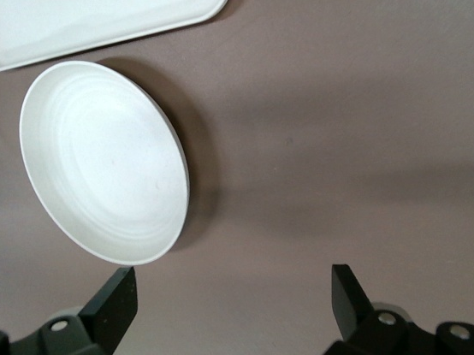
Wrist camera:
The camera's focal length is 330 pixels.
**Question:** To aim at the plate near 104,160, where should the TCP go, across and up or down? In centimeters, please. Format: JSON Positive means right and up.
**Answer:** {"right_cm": -13.6, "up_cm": 3.2}

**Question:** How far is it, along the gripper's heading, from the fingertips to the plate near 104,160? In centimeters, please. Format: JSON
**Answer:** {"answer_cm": 16.6}

